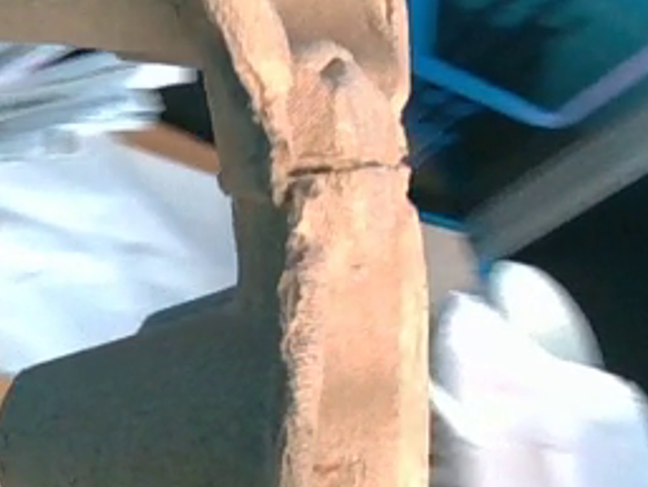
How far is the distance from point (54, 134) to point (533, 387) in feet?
0.77

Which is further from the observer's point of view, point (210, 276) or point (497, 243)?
point (497, 243)

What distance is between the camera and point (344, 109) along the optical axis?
0.10 m

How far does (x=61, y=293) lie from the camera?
546 mm

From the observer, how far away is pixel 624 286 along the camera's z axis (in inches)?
37.01

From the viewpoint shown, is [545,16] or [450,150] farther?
[450,150]

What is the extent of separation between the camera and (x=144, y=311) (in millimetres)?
583

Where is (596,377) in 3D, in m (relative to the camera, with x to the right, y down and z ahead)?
(0.127, 0.063, 0.464)

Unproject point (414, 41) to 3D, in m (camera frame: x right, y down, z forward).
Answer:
(0.068, -0.152, 0.746)

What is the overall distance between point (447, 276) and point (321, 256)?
85.1 centimetres

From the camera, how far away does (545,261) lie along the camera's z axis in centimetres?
100.4

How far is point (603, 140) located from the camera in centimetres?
94.6

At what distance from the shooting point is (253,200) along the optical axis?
102 millimetres

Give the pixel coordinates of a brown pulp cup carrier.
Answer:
(278, 26)

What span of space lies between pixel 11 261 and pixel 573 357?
339 millimetres

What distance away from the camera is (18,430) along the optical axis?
0.13 m

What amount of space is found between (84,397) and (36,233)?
449 millimetres

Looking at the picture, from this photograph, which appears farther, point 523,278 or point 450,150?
point 450,150
